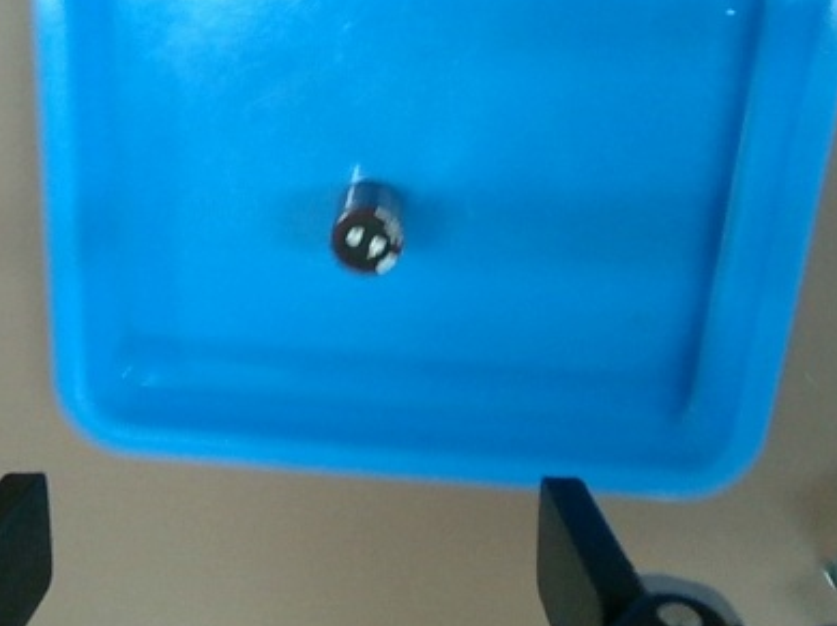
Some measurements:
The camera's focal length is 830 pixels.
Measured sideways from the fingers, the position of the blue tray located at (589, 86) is 5 inches right.
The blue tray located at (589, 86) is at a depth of 15 inches.
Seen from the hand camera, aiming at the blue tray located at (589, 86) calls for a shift up.
